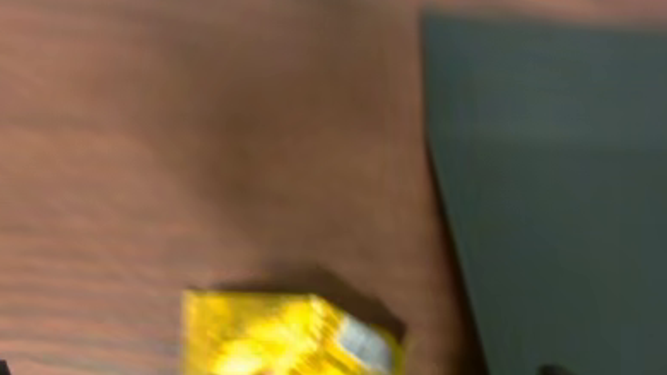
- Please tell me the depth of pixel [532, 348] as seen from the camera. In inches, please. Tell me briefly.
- Looks like 9.6 inches.
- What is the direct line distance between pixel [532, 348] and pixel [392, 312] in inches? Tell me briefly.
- Straight line: 2.9 inches.
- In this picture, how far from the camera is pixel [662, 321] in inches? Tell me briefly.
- That's 10.4 inches.
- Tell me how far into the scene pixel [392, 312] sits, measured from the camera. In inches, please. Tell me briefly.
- Depth: 11.6 inches.
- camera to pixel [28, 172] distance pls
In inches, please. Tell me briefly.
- Estimated at 10.7 inches.
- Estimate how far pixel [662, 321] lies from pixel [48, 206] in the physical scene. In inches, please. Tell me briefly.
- roughly 11.6 inches
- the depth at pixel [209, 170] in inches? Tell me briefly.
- Depth: 11.5 inches.
